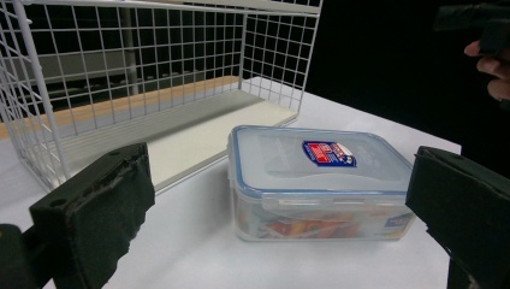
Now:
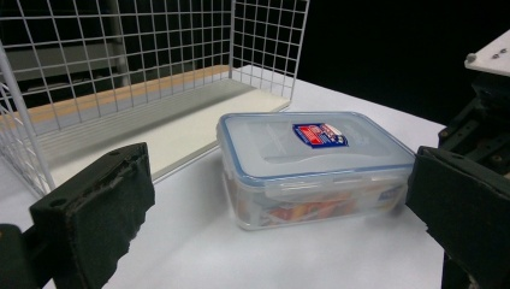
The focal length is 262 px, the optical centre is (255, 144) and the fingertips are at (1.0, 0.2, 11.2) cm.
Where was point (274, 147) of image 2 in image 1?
[279, 161]
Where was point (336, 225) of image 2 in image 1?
[338, 246]
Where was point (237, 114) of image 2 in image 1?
[249, 127]
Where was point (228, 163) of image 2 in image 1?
[232, 172]
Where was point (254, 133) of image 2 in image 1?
[262, 146]
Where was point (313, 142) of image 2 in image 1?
[319, 160]
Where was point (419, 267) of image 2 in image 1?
out of view
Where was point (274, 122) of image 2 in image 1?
[285, 137]
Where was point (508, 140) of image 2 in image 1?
out of view
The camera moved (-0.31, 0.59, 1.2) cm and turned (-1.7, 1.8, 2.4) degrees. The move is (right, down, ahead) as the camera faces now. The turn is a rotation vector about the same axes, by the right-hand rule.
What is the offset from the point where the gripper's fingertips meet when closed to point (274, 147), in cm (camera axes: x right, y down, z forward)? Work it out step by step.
Same point in image 1: (279, 161)
Lens distortion: small
Without the rotation = (279, 161) rotated by (1.7, -1.8, -2.4) degrees = (271, 152)
Parallax in y = 152 - 147 = 5 px, too small to triangulate
Estimated depth ≈ 25.0 cm
Right of the camera = (x - centre x) × depth / focal length = (274 - 255) × 25.0 / 262 = 1.8 cm
Down from the camera = (y - centre y) × depth / focal length = (147 - 144) × 25.0 / 262 = 0.3 cm
From the fingertips = (right, down, depth) - fingertips = (1.8, 0.3, 25.0) - (1.0, 0.2, 11.2) = (0.8, 0.1, 13.8) cm
If I closed now, would that point be between the fingertips? no
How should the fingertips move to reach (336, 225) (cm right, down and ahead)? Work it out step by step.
Same point in image 1: (338, 246)
Lens distortion: small
Without the rotation = (338, 246) rotated by (1.7, -1.8, -2.4) degrees = (332, 233)
Parallax in y = 233 - 225 = 8 px, too small to triangulate
Estimated depth ≈ 26.2 cm
Right of the camera = (x - centre x) × depth / focal length = (336 - 255) × 26.2 / 262 = 8.1 cm
Down from the camera = (y - centre y) × depth / focal length = (225 - 144) × 26.2 / 262 = 8.1 cm
From the fingertips = (right, down, depth) - fingertips = (8.1, 8.1, 26.2) - (1.0, 0.2, 11.2) = (7.1, 7.9, 15.0) cm
If I closed now, would that point be between the fingertips? no
